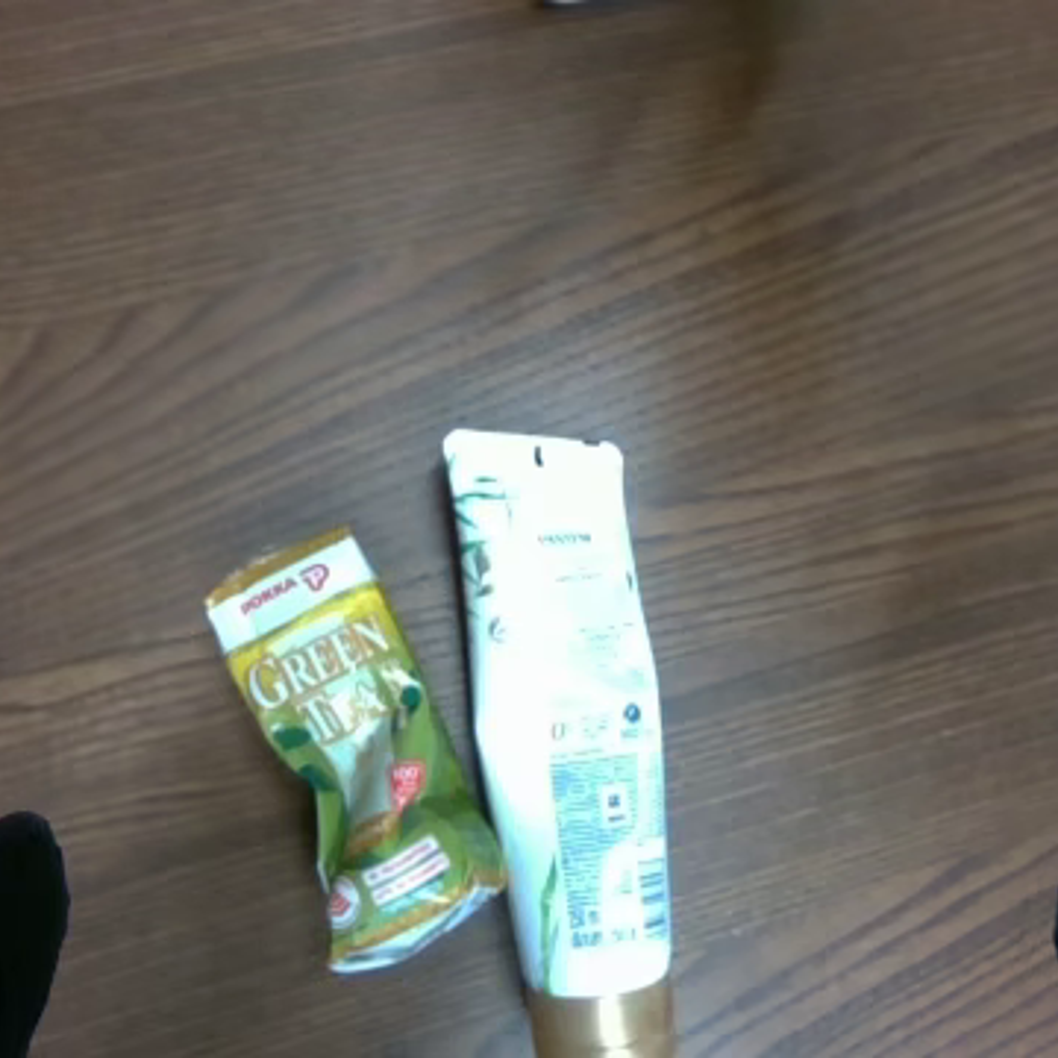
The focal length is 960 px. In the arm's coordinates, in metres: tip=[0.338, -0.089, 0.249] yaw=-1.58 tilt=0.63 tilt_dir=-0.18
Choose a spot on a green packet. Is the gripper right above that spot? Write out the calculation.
Green packet: at (409, 862)
Spot straight below the gripper: (455, 746)
Offset right in the image ≈ -0.014 m
Offset up in the image ≈ -0.033 m
Image right, in the arm's axes = (cos(yaw), sin(yaw)) = (cos(-1.58), sin(-1.58)) = (-0.009, -1.000)
Image up, in the arm's axes = (-sin(yaw), cos(yaw)) = (1.000, -0.009)
Move = offset right × image right + offset up × image up = -0.014 × (-0.009, -1.000) + (-0.033) × (1.000, -0.009) = (-0.033, 0.014) m
Target = tip + move = (0.338, -0.089) + (-0.033, 0.014) = (0.305, -0.075) m
Length of the move = √((-0.033)² + 0.014²) = 0.036 m
Lined up (within 0.02 m)? 0.036 ≥ 0.02, so no
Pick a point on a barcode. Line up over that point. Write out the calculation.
Barcode: at (650, 865)
Spot straight below the gripper: (455, 746)
Offset right in the image ≈ 0.063 m
Offset up in the image ≈ -0.037 m
Image right, in the arm's axes = (cos(yaw), sin(yaw)) = (cos(-1.58), sin(-1.58)) = (-0.009, -1.000)
Image up, in the arm's axes = (-sin(yaw), cos(yaw)) = (1.000, -0.009)
Move = offset right × image right + offset up × image up = 0.063 × (-0.009, -1.000) + (-0.037) × (1.000, -0.009) = (-0.038, -0.063) m
Target = tip + move = (0.338, -0.089) + (-0.038, -0.063) = (0.300, -0.152) m
Length of the move = √((-0.038)² + (-0.063)²) = 0.074 m
Lined up to begin with (within 0.02 m)? 0.074 ≥ 0.02, so no
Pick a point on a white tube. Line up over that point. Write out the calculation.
White tube: at (565, 700)
Spot straight below the gripper: (455, 746)
Offset right in the image ≈ 0.036 m
Offset up in the image ≈ 0.014 m
Image right, in the arm's axes = (cos(yaw), sin(yaw)) = (cos(-1.58), sin(-1.58)) = (-0.009, -1.000)
Image up, in the arm's axes = (-sin(yaw), cos(yaw)) = (1.000, -0.009)
Move = offset right × image right + offset up × image up = 0.036 × (-0.009, -1.000) + 0.014 × (1.000, -0.009) = (0.014, -0.036) m
Target = tip + move = (0.338, -0.089) + (0.014, -0.036) = (0.352, -0.125) m
Length of the move = √(0.014² + (-0.036)²) = 0.039 m
Lined up to begin with (within 0.02 m)? 0.039 ≥ 0.02, so no
